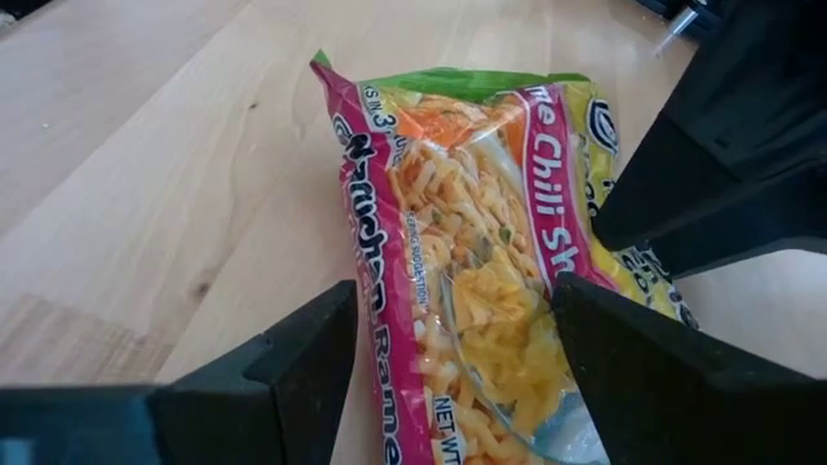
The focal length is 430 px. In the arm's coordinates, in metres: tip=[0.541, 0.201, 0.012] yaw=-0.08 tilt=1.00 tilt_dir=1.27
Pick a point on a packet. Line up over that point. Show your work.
Packet: at (467, 194)
Going straight down, the gripper lands at: (454, 304)
Offset right in the picture ≈ -0.001 m
Offset up in the picture ≈ 0.025 m
Picture right, in the arm's axes = (cos(yaw), sin(yaw)) = (cos(-0.08), sin(-0.08)) = (0.997, -0.080)
Picture up, in the arm's axes = (-sin(yaw), cos(yaw)) = (0.080, 0.997)
Move = offset right × picture right + offset up × picture up = -0.001 × (0.997, -0.080) + 0.025 × (0.080, 0.997) = (0.001, 0.025) m
Goal = tip + move = (0.541, 0.201) + (0.001, 0.025) = (0.542, 0.226) m
Length of the move = √(0.001² + 0.025²) = 0.025 m
Lined up to begin with (within 0.02 m)? 0.025 ≥ 0.02, so no
